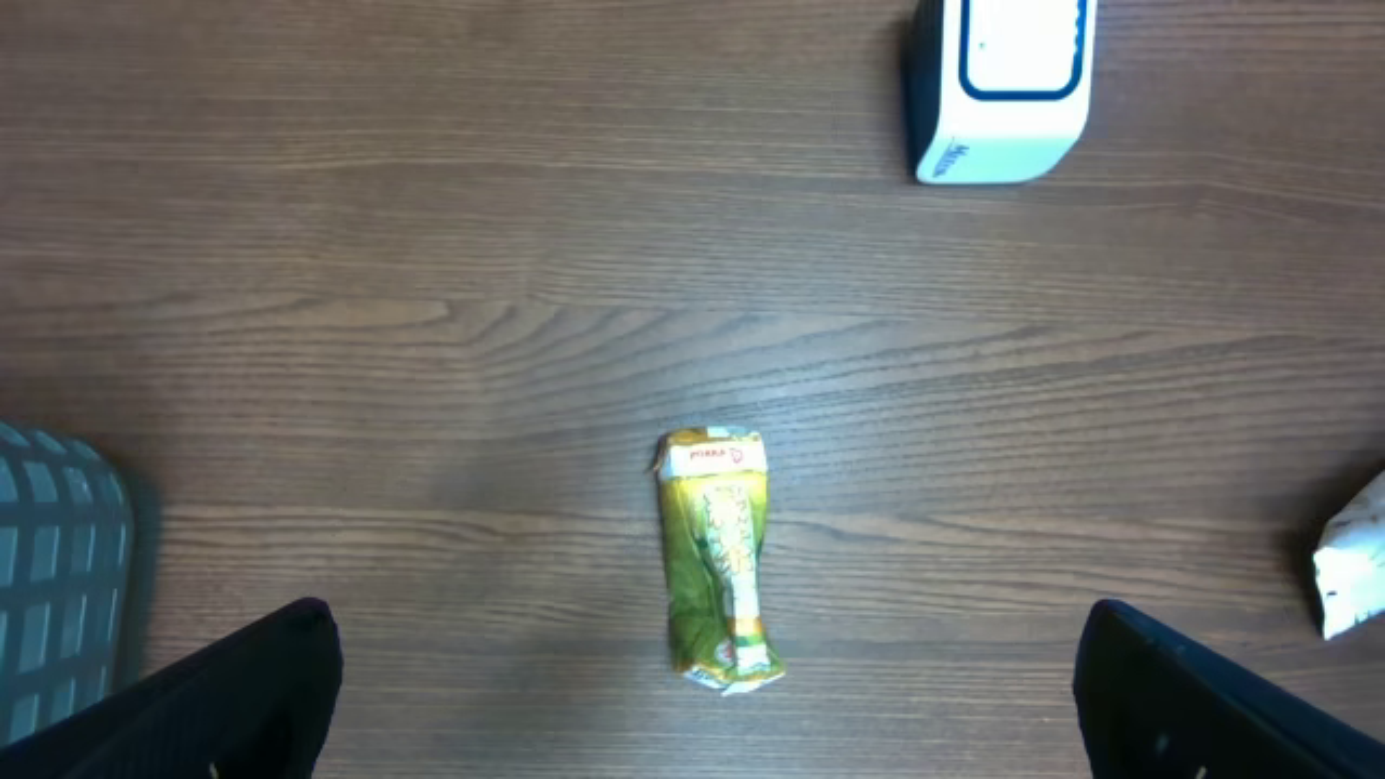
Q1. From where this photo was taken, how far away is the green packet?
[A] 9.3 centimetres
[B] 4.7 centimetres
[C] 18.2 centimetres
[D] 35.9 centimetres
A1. D

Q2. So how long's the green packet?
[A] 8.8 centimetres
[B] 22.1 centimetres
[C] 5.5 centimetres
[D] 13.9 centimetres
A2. D

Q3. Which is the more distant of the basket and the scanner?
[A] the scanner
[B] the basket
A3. A

